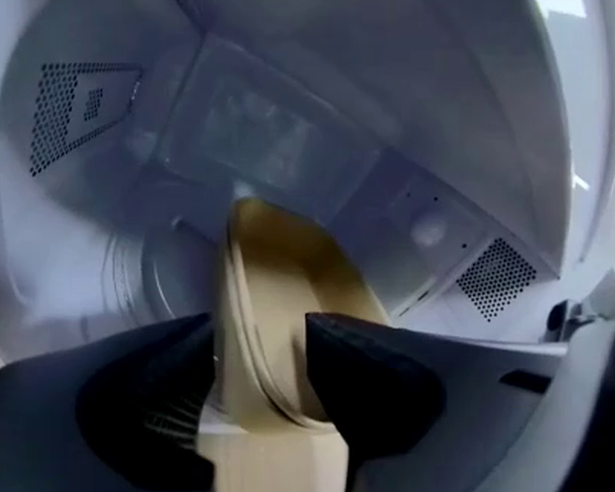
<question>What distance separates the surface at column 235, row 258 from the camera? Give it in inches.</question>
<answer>The surface at column 235, row 258 sits about 4.9 inches away.</answer>
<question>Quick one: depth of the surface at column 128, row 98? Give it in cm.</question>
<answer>The camera is 13.2 centimetres from the surface at column 128, row 98.</answer>
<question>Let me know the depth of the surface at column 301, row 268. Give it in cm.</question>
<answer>23.2 centimetres from the camera.</answer>
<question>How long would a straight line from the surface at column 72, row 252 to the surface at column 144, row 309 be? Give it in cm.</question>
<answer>About 5.8 centimetres apart.</answer>
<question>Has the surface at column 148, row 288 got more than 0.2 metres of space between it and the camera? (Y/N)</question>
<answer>N</answer>
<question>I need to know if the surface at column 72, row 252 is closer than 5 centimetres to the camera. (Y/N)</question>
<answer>N</answer>
